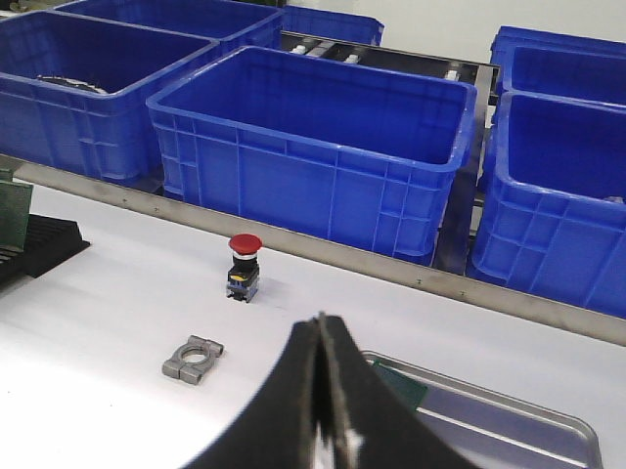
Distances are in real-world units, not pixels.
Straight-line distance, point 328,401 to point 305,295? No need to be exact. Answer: 21 inches.
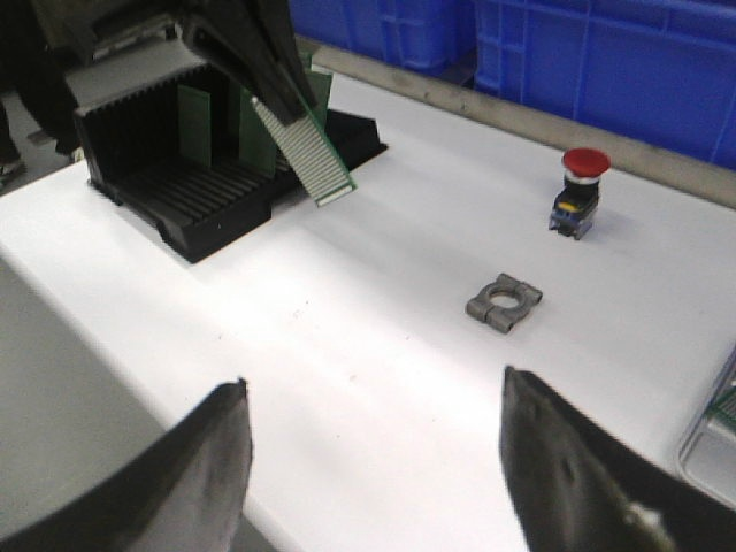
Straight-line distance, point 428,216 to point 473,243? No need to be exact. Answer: 2 inches.
